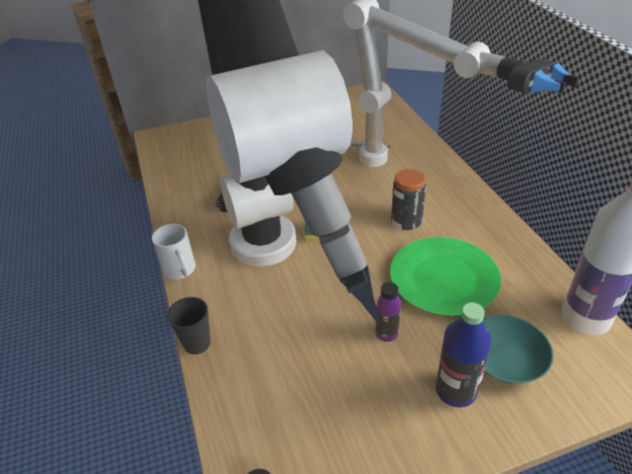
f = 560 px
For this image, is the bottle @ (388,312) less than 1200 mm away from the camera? Yes.
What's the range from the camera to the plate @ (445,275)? Approximately 1131 mm.
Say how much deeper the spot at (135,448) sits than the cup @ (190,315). Approximately 632 mm.
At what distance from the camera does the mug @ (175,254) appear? Approximately 1118 mm.
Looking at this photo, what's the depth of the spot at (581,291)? Approximately 970 mm.
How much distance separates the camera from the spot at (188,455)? Approximately 1631 mm.
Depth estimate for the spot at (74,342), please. Approximately 1963 mm.
